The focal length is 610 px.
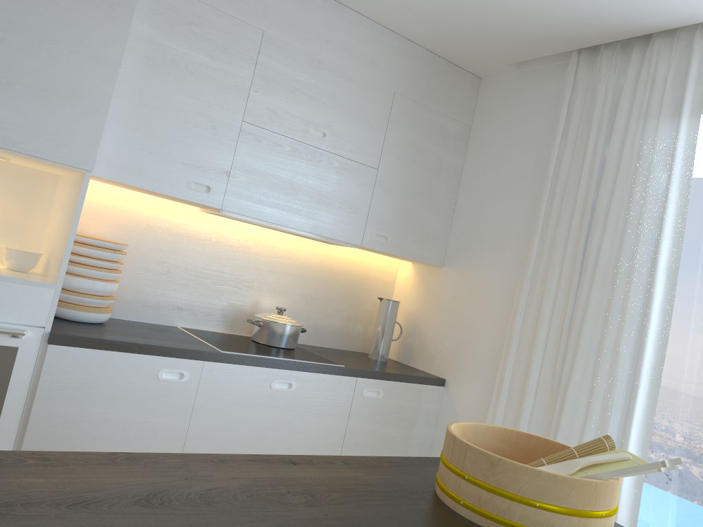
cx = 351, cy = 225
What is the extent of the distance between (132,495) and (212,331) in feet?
7.14

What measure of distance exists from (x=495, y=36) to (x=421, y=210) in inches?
39.0

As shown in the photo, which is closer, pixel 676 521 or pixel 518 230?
pixel 676 521

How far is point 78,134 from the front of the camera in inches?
86.5

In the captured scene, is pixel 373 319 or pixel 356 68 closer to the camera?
pixel 356 68

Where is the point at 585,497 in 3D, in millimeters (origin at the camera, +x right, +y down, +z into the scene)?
(450, 523, 1165)

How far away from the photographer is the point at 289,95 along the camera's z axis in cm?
290

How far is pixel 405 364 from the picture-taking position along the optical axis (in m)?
3.59

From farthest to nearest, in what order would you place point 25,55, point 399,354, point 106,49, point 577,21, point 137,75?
point 399,354
point 577,21
point 137,75
point 106,49
point 25,55

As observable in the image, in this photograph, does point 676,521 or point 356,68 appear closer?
point 676,521

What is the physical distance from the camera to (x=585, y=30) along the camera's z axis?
278cm

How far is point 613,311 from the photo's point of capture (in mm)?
2515

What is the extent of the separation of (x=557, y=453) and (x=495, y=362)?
1696mm

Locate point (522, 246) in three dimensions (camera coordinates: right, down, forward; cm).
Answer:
(87, 11, 309)

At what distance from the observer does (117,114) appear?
2460mm

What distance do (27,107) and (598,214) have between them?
2314 mm

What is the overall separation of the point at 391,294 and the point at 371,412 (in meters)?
0.95

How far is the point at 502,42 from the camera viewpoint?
121 inches

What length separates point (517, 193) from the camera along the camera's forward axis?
3198 millimetres

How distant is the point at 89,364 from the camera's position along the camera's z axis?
2.26m

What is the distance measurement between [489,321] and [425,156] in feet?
3.17

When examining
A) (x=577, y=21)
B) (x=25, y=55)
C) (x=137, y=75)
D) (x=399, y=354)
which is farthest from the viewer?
(x=399, y=354)

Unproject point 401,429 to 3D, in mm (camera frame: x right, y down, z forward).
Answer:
(261, 1056, 3143)
